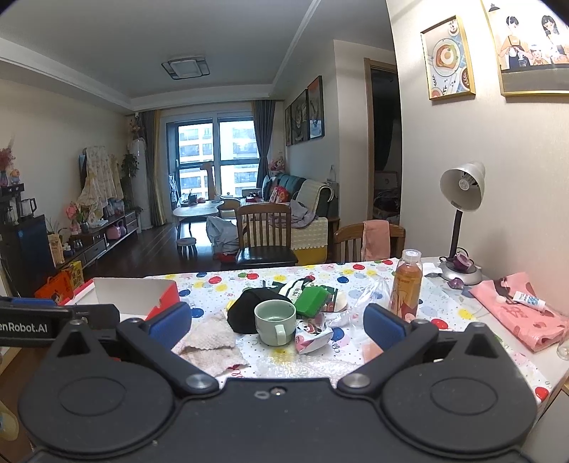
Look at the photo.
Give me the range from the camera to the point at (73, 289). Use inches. Approximately 79.3 inches.
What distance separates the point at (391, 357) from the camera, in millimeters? Approximately 72 millimeters.
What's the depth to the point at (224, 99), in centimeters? Approximately 408.7 centimeters.
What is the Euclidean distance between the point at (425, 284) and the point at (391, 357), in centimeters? Approximately 79.1 centimeters.
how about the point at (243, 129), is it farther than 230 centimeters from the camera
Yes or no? Yes.
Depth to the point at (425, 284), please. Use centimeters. Approximately 73.4 centimeters.
